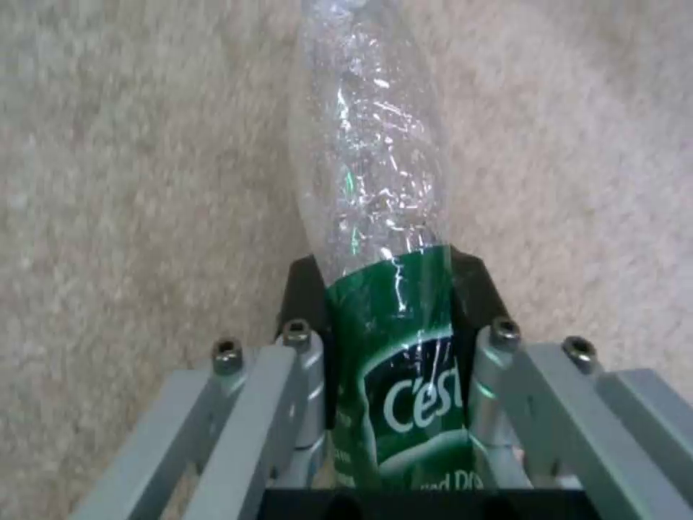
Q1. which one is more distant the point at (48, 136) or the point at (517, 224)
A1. point at (517, 224)

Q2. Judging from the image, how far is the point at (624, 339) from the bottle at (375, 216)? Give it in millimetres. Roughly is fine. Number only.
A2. 184

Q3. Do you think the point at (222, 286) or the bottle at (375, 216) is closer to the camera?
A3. bottle at (375, 216)

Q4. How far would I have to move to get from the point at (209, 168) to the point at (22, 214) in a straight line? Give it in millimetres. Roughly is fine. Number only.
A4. 59

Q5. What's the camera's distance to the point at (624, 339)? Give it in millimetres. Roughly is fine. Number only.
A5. 202

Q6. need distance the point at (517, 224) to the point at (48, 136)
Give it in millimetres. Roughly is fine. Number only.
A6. 204

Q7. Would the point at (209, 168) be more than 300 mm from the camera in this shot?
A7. Nope

